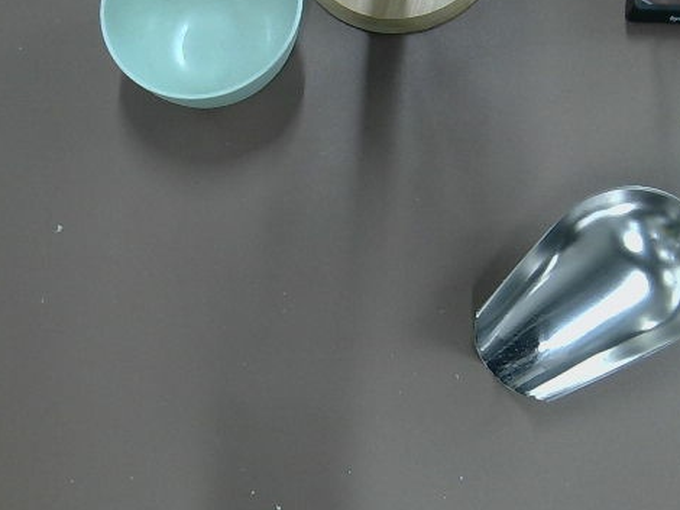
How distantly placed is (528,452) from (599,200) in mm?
162

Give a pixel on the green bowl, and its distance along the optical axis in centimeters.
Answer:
[201,13], 48.7 centimeters

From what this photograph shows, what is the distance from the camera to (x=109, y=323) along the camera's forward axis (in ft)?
1.500

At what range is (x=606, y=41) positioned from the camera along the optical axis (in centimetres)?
47.5

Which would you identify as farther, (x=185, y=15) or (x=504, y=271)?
(x=185, y=15)

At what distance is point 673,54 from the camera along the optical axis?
0.470 meters

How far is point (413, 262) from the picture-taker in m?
0.453

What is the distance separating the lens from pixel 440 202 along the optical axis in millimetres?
460

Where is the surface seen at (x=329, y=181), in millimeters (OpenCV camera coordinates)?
(-8, -51, 468)

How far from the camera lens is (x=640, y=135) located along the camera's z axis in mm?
460

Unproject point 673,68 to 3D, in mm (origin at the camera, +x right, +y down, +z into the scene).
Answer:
(226, -126, 468)

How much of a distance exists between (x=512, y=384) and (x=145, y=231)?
269mm

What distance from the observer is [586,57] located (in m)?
0.474

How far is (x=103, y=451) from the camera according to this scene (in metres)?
0.440

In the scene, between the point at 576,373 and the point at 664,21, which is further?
the point at 664,21

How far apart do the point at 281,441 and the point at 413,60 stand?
10.99 inches

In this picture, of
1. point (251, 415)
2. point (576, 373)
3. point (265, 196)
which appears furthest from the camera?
point (265, 196)

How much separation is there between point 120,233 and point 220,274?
0.079 meters
